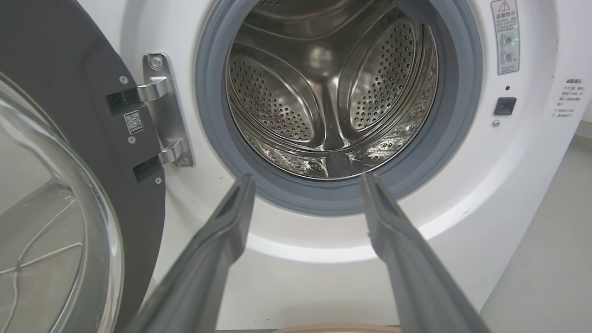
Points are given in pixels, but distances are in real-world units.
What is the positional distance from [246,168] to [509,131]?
13.97 inches

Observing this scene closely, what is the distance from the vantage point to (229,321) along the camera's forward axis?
21.10 inches

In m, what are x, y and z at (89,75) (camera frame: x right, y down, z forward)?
(-0.175, -0.077, 0.231)

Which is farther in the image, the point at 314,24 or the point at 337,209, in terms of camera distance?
the point at 314,24

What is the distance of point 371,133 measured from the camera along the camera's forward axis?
2.440 feet

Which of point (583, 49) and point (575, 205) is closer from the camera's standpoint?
point (583, 49)

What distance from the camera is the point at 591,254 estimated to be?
2.163 feet

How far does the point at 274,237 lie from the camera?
43.8 centimetres

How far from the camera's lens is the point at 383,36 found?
0.635m

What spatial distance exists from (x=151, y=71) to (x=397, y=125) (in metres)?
0.579

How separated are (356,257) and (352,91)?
44.4cm

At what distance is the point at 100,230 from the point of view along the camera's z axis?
0.640 ft

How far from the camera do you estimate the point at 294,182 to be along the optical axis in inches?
17.34

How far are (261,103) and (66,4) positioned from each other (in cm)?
53.6

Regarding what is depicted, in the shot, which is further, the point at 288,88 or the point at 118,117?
the point at 288,88

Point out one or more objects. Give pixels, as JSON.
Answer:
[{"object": "open door", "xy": [38, 194]}]

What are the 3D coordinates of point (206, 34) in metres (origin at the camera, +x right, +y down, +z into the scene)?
(-0.096, -0.142, 0.292)

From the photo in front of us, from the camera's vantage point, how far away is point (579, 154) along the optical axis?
1.118m
